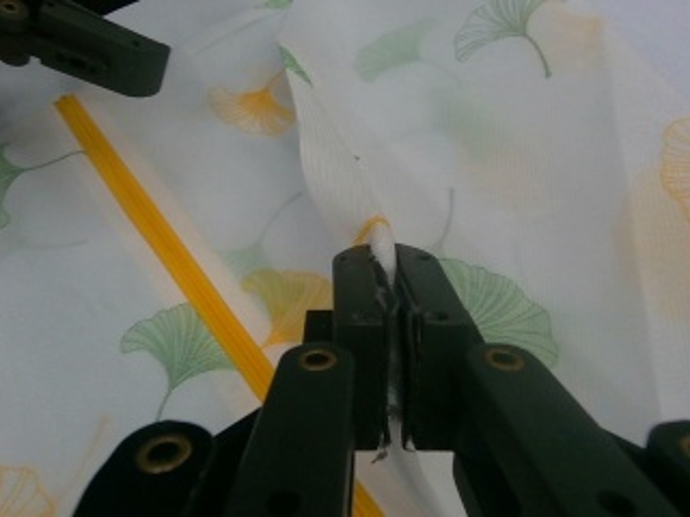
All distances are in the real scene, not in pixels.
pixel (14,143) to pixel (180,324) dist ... 14 centimeters
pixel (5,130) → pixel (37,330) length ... 12 centimeters
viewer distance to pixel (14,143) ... 23 centimeters
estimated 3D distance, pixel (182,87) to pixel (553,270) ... 21 centimeters
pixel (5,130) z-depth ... 24 centimeters
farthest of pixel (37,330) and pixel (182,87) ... Pixel (182,87)
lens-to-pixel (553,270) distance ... 17 centimeters
